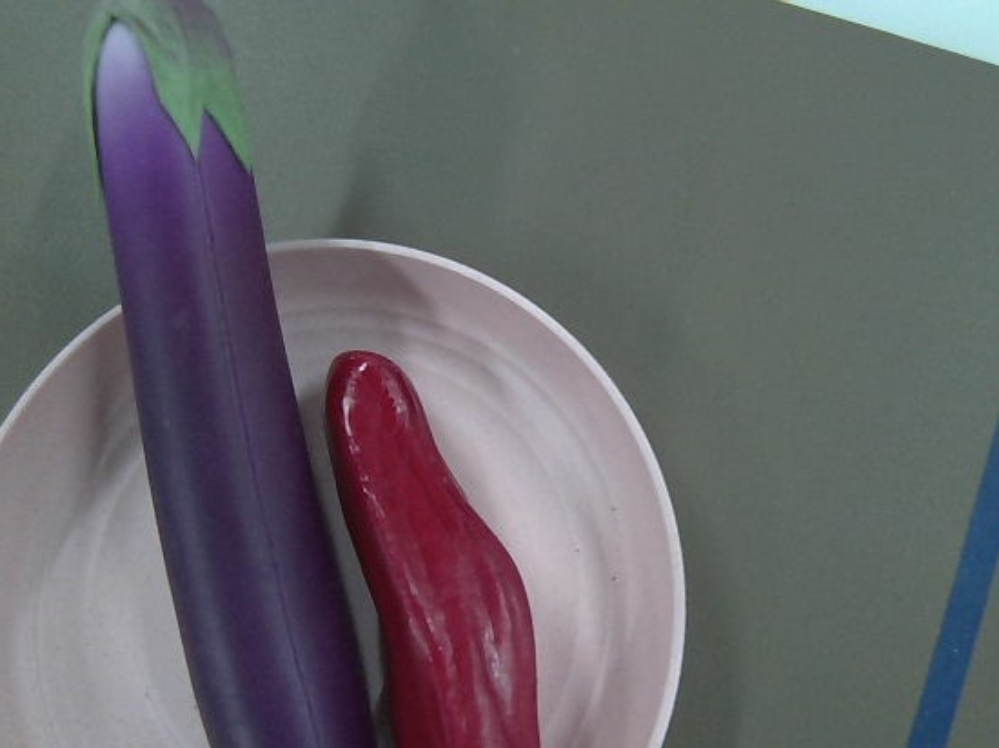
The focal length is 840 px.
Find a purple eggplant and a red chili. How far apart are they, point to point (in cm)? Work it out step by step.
Purple eggplant: pixel (226, 511), depth ≈ 20.4 cm
Red chili: pixel (444, 636), depth ≈ 20.8 cm
Gap across the image ≈ 6.1 cm
Depth gap = 20.8 - 20.4 = 0.4 cm
Distance = √(gap across the image² + depth gap²) = √(6.1² + 0.4²) = 6.1 cm
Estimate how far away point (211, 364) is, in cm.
20.5
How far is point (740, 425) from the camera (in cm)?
25.2
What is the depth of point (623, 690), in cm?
22.6
